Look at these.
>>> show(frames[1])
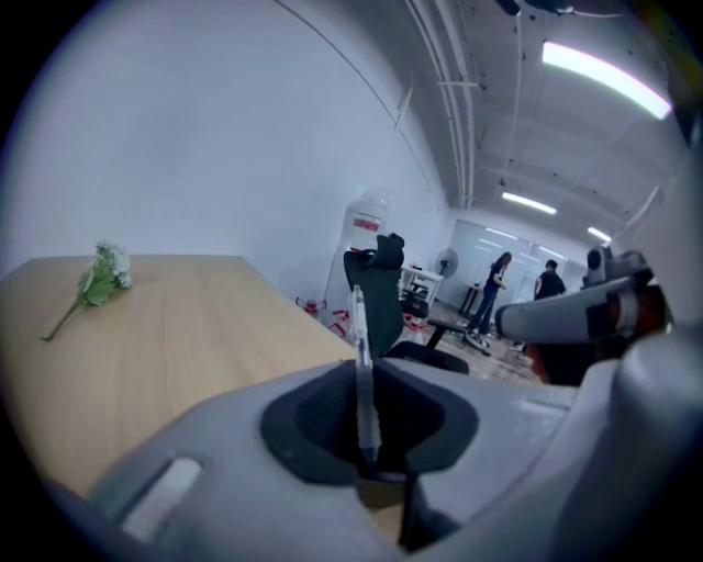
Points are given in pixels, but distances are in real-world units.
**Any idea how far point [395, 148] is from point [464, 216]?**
around 3.81 meters

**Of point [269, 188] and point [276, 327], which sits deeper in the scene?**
point [269, 188]

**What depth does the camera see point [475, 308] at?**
around 3.88 meters

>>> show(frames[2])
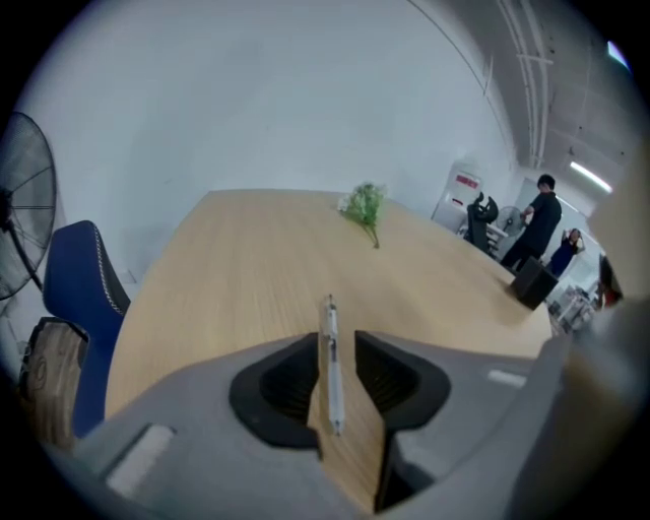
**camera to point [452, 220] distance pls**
around 1.17 meters

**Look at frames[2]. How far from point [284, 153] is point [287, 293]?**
around 0.62 meters

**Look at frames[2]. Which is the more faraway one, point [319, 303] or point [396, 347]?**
point [319, 303]

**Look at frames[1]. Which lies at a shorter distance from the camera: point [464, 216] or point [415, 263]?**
point [415, 263]

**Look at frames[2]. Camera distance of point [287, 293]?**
around 0.19 meters

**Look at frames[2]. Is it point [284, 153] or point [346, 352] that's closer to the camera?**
point [346, 352]

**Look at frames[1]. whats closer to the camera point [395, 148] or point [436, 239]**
point [395, 148]

